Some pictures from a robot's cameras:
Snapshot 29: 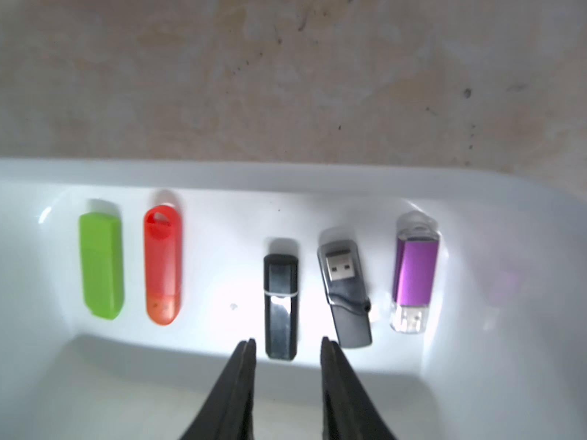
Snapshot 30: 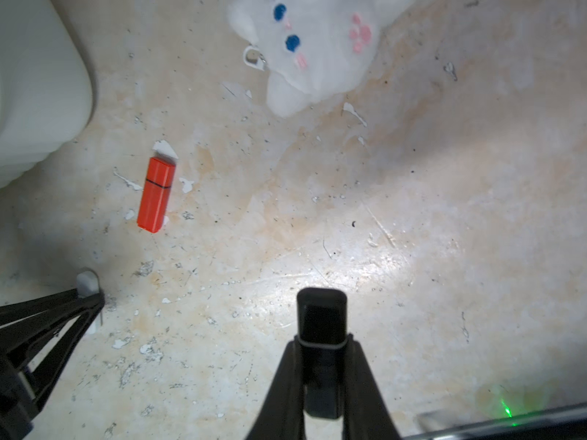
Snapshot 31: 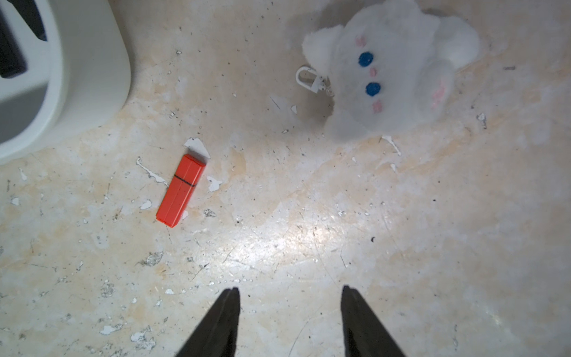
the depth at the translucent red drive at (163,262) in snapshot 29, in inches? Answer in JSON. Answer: {"value_in": 5.0}
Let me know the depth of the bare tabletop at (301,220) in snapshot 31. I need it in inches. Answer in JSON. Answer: {"value_in": 7.2}
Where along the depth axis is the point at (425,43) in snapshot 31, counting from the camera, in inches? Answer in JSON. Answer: {"value_in": 4.6}
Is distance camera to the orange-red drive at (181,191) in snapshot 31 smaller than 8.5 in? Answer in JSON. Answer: {"value": true}
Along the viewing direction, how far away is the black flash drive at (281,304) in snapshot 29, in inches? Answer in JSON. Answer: {"value_in": 5.1}
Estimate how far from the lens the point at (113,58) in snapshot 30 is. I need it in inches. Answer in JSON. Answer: {"value_in": 7.4}
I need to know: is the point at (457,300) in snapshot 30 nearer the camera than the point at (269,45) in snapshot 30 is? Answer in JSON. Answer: {"value": false}
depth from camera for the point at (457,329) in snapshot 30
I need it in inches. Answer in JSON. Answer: {"value_in": 7.2}
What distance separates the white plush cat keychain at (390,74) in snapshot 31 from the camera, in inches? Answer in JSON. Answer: {"value_in": 4.7}
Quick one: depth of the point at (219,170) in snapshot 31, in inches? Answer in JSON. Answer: {"value_in": 6.9}
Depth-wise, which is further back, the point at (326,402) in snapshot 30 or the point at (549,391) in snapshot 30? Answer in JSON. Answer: {"value": "point at (549,391) in snapshot 30"}
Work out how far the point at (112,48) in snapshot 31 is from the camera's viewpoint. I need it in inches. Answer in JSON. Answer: {"value_in": 5.2}
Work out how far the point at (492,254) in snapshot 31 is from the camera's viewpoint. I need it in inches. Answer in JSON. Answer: {"value_in": 7.4}
